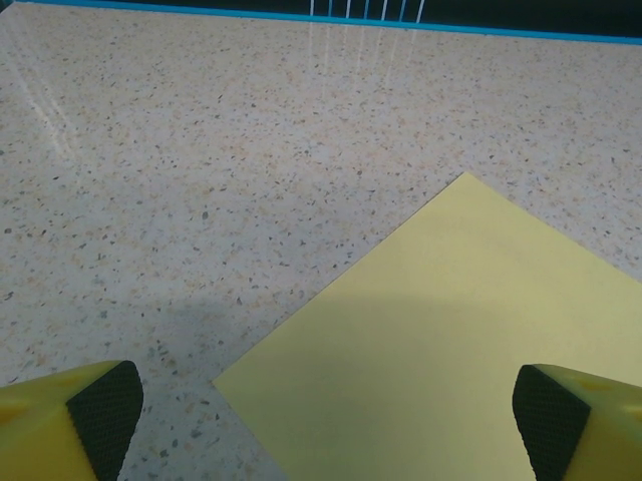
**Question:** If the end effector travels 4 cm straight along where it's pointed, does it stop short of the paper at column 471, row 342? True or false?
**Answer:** true

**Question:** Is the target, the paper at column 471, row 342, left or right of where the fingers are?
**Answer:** right

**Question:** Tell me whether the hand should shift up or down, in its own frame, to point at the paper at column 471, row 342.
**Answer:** down

